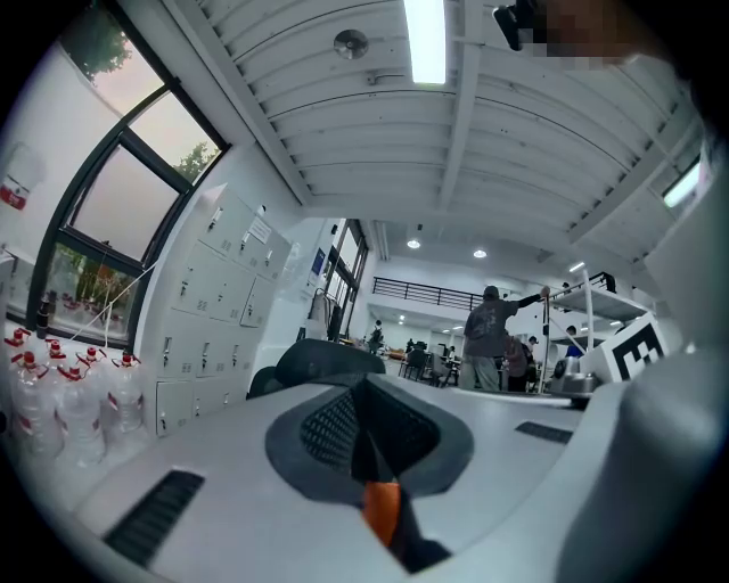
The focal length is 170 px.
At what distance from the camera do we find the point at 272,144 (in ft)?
4.677

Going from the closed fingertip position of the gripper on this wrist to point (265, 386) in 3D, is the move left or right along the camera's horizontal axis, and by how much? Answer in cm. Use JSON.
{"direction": "left", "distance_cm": 32.4}

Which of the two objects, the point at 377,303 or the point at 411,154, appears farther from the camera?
the point at 377,303

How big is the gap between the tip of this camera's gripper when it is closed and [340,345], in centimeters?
45.9

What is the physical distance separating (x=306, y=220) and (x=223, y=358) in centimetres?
222.8

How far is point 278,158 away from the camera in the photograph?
5.193ft

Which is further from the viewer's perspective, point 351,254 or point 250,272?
point 351,254

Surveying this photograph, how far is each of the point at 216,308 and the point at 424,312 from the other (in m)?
5.433

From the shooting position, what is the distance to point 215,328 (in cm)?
101.8

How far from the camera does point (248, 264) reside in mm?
1244

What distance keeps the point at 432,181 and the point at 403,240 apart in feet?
13.351

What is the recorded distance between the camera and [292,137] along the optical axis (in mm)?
1453

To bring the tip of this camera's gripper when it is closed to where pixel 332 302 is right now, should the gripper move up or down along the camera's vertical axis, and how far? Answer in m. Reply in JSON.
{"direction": "down", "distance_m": 0.179}

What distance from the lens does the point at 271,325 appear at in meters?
1.632

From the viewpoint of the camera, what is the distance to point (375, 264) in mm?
6039

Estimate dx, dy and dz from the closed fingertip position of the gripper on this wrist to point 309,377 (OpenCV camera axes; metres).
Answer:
(-0.170, 0.207, 0.365)

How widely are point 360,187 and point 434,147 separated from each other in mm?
1037

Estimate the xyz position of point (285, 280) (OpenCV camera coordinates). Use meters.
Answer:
(-1.114, -0.149, 2.347)

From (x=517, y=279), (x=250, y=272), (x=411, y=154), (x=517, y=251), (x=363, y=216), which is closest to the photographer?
(x=250, y=272)

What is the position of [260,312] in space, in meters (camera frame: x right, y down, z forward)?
(-0.942, 0.198, 1.441)

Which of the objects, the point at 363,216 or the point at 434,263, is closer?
the point at 363,216

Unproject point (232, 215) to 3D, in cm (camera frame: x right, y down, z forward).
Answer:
(-93.3, -54.1, 100.8)

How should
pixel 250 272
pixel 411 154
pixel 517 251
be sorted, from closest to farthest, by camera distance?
pixel 250 272 < pixel 411 154 < pixel 517 251

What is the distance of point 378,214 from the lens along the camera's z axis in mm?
2119

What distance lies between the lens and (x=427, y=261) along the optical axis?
586.8cm

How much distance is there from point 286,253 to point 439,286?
514.3 centimetres

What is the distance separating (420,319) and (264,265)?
209.63 inches
